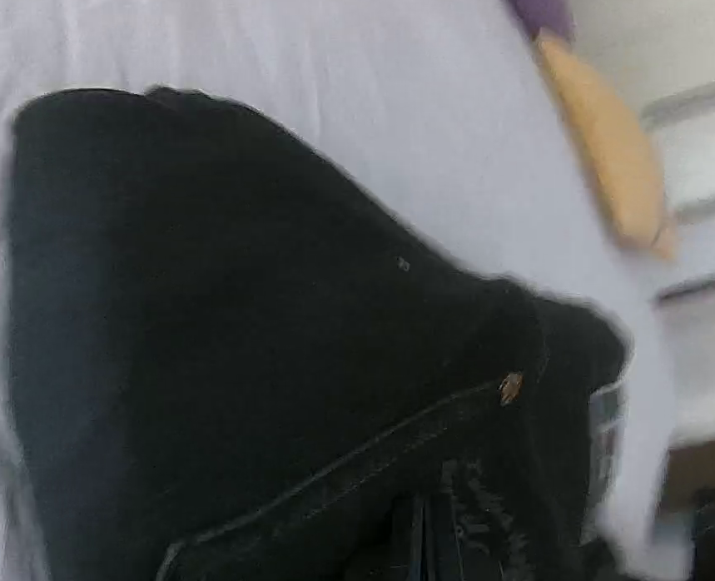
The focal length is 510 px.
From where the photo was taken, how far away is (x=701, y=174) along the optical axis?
92.70 inches

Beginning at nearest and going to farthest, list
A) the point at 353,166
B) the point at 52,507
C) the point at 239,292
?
the point at 52,507 < the point at 239,292 < the point at 353,166

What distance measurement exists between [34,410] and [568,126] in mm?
901

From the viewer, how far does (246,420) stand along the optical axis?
10.5 centimetres

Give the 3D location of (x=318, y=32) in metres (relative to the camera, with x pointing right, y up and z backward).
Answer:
(-0.023, 0.132, -0.241)

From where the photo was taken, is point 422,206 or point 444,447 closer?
point 444,447

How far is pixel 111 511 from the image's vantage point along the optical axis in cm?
8.5

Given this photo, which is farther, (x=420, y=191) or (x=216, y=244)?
(x=420, y=191)

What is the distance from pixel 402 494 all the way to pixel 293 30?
207 mm

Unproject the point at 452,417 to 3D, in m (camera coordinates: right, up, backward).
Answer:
(0.025, -0.034, -0.134)

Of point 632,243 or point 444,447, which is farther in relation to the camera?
point 632,243

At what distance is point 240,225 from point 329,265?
25 mm

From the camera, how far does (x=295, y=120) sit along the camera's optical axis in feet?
0.66

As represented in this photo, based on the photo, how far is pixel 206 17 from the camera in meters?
0.17

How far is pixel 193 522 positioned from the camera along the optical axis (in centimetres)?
9.1

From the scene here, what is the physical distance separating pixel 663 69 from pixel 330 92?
282.5 cm

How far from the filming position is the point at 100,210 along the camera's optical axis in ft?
0.35

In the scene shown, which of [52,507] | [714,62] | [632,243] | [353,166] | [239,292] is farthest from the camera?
[714,62]

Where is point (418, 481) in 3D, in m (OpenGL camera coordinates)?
(0.015, -0.047, -0.121)

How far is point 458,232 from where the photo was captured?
0.981 ft

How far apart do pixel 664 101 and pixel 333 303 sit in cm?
293.8

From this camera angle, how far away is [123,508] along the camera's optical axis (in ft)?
0.28
